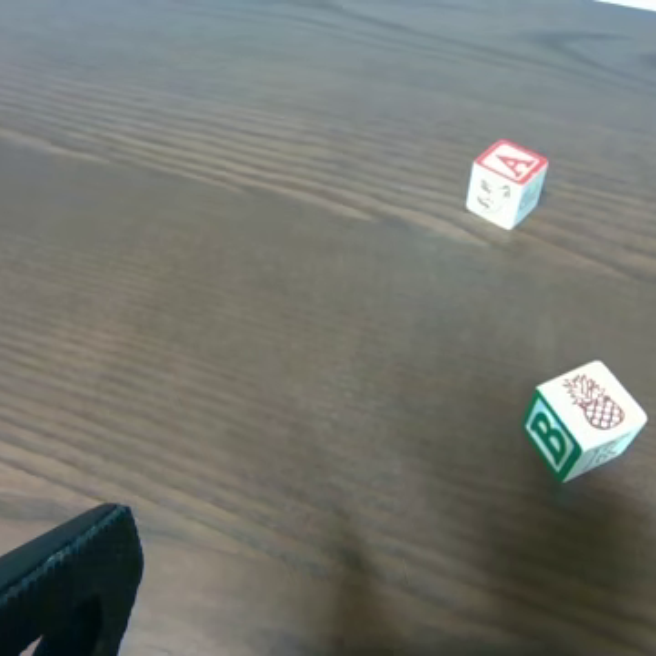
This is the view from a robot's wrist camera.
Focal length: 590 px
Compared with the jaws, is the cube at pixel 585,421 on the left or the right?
Right
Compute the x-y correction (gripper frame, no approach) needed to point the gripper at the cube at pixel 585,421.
Right 2.5 inches; down 2.0 inches
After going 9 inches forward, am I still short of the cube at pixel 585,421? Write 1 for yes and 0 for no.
0
